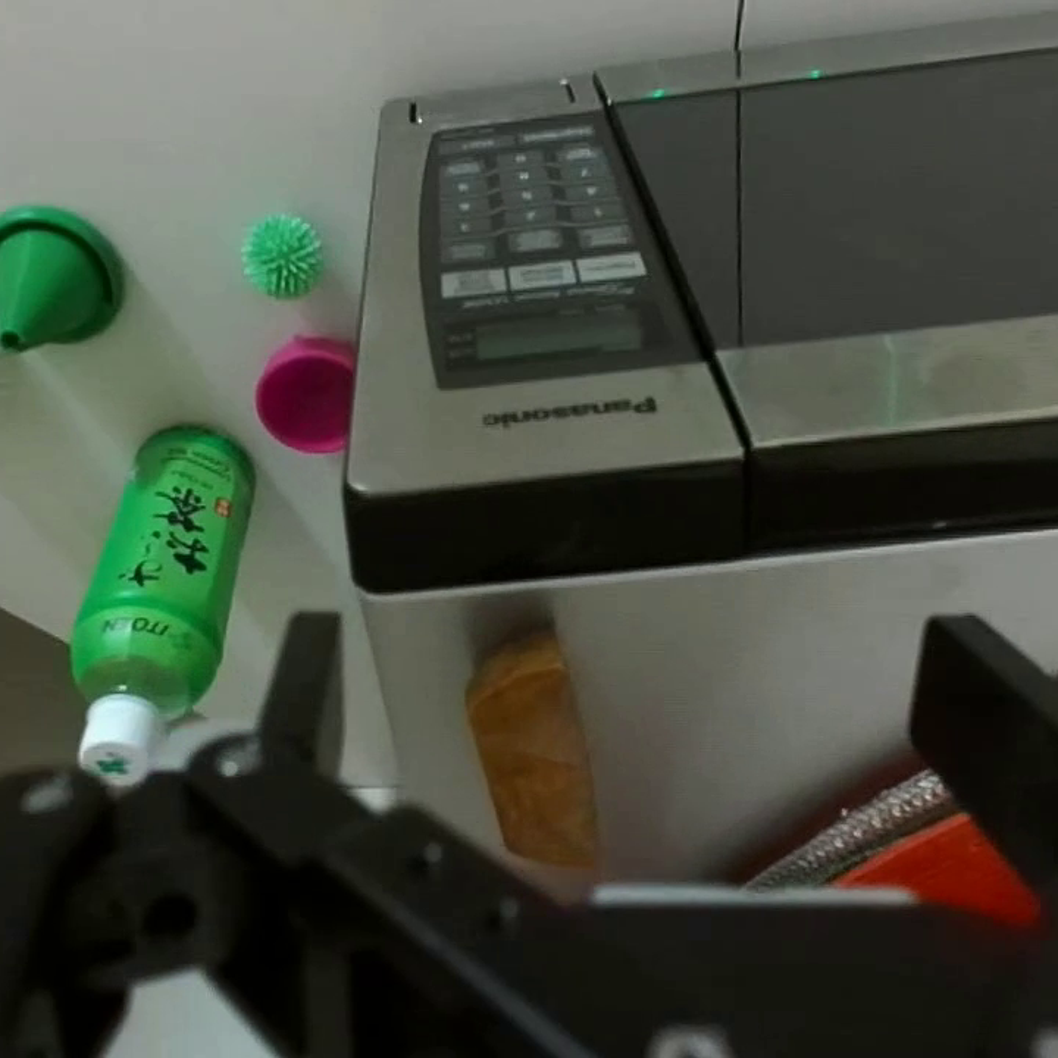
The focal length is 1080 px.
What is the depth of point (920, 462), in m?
0.23
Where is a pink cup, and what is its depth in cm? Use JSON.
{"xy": [304, 396], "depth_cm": 54.1}
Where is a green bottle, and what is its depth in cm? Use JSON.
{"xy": [172, 545], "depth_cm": 51.0}
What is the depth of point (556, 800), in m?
0.26
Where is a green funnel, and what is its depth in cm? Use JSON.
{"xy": [47, 279], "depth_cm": 49.7}
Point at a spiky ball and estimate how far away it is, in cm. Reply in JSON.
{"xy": [282, 256], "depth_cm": 50.0}
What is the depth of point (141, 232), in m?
0.52
